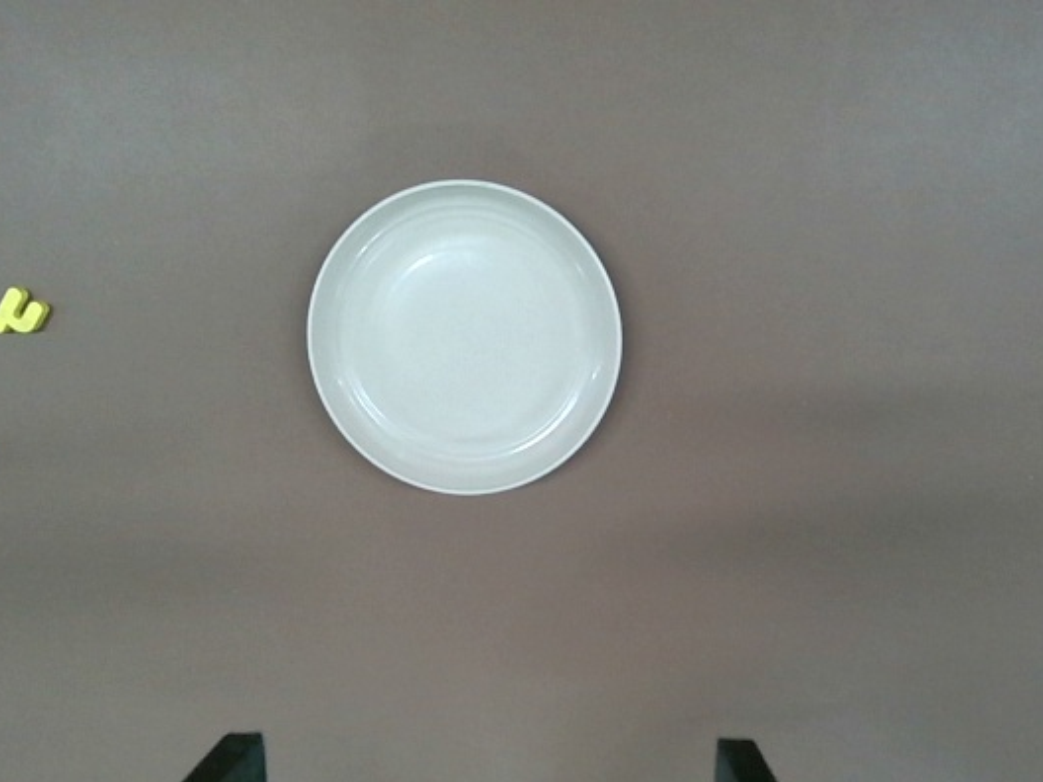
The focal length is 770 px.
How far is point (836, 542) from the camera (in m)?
0.554
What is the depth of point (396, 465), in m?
0.514
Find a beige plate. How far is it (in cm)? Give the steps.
Location: (467, 336)
Opposite edges: (307, 337), (621, 337)
Apparent span = 621 - 307 = 314 px
Actual span: about 19.9 cm
Distance from the camera = focal length * actual span / apparent span = 770 * 19.9 / 314 = 48.8 cm
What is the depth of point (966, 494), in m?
0.545
